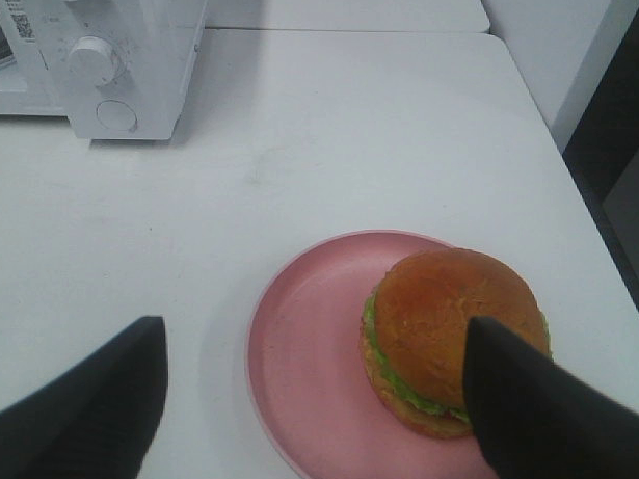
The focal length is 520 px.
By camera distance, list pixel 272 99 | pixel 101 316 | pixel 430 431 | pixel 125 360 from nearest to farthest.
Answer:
pixel 125 360 → pixel 430 431 → pixel 101 316 → pixel 272 99

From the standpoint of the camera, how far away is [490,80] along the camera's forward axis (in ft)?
2.063

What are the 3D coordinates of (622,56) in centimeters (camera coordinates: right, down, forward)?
(30.5, -18.4, 52.0)

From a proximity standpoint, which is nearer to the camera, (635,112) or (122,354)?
(122,354)

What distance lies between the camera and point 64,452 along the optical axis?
0.073 metres

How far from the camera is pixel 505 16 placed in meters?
0.685

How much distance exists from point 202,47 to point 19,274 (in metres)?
0.366

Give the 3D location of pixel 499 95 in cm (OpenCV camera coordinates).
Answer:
(21.2, -17.1, 60.9)

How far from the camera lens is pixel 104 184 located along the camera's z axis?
1.625ft

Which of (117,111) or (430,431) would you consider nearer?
(430,431)

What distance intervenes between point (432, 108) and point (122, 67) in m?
0.332

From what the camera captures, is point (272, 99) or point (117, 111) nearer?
point (117, 111)

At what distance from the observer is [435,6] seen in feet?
2.421

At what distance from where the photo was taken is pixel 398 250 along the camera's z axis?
0.436 metres

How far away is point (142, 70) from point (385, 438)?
357 mm

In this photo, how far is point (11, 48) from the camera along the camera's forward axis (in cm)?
43.2

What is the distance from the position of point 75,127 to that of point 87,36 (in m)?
0.106

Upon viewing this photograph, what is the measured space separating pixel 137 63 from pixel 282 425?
32.0cm

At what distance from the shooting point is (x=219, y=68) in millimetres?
626

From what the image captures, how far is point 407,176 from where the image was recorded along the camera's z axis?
516 millimetres

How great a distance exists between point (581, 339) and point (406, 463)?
17.4cm

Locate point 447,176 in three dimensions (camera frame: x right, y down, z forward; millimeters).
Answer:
(128, -64, 518)

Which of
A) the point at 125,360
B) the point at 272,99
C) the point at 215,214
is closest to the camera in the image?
the point at 125,360
